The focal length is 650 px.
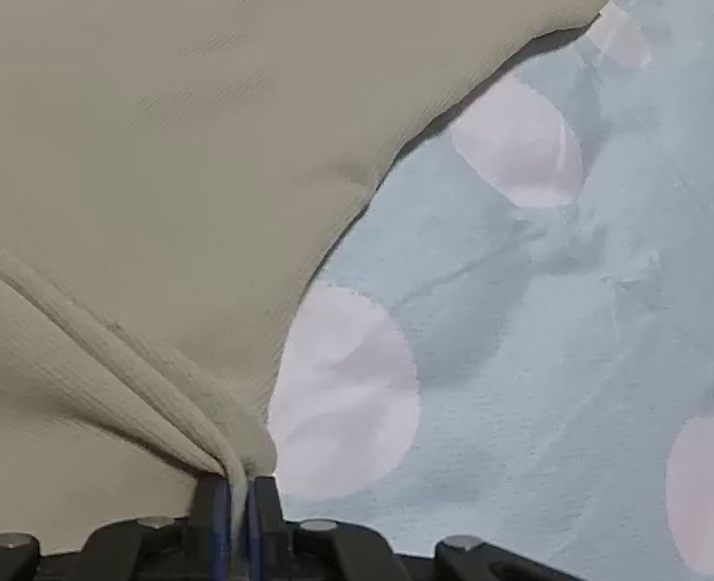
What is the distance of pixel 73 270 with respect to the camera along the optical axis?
7.18 inches

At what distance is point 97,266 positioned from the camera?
18.6 cm

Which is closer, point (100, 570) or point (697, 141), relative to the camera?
point (100, 570)

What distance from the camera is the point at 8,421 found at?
14.0 cm

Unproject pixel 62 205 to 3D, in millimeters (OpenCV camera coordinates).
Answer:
(-90, -28, 192)

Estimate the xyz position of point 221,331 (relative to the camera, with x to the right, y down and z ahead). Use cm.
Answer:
(-3.9, 1.2, 19.2)

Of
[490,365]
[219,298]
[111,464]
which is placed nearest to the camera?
[111,464]

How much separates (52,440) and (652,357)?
237mm

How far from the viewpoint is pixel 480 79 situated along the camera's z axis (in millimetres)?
292

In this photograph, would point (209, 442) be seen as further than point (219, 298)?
No

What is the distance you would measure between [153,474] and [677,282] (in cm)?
25.6

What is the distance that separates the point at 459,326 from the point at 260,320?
0.076m

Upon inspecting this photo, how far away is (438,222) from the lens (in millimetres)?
252

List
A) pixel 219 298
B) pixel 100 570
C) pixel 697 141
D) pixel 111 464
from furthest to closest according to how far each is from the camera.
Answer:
pixel 697 141, pixel 219 298, pixel 111 464, pixel 100 570

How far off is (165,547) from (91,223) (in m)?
0.126

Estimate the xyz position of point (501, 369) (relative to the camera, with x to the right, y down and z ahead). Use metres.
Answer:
(0.053, 0.028, 0.236)

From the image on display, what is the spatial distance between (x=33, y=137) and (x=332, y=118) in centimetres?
11.1

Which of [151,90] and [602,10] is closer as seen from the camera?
[151,90]

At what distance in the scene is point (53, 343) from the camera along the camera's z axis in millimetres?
146

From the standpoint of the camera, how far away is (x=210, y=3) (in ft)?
0.840

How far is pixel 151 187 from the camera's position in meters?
0.208

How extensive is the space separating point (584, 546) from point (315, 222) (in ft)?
0.496

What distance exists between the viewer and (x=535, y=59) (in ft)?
1.050
